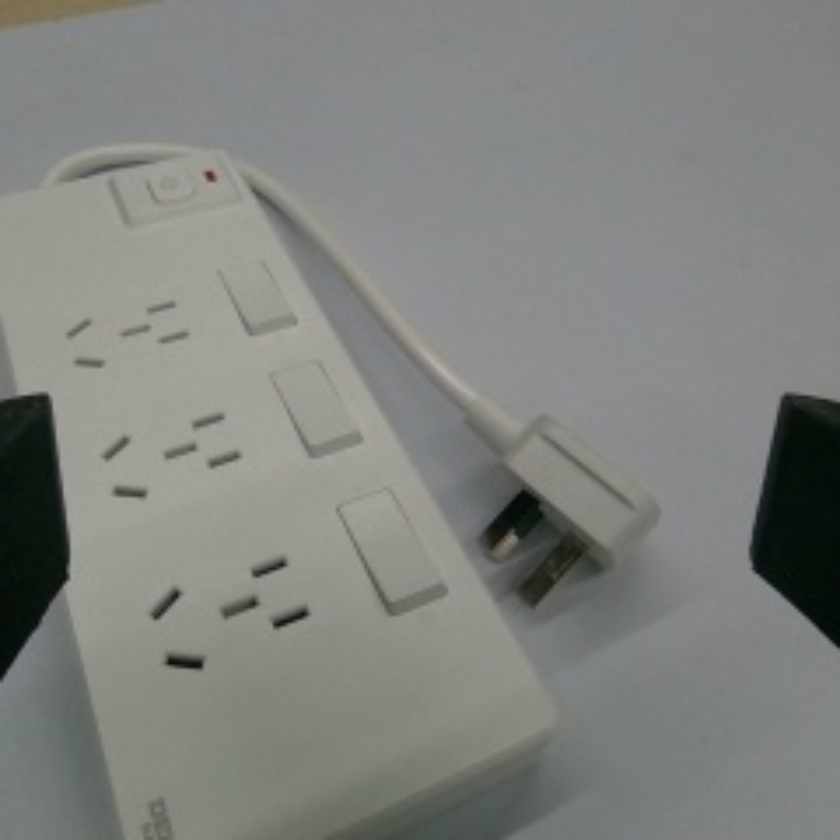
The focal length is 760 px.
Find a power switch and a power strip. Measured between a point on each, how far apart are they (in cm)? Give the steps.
Power switch: at (393, 554), depth ≈ 16.8 cm
Power strip: at (320, 698), depth ≈ 15.0 cm
Gap in the image plane ≈ 2.9 cm
Depth gap = 16.8 − 15.0 = 1.8 cm
Straight-line distance = √(gap in the image plane² + depth gap²) = √(2.9² + 1.8²) = 3.4 cm
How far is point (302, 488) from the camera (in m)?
0.18
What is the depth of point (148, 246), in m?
0.23
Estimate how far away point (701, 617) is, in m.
0.19
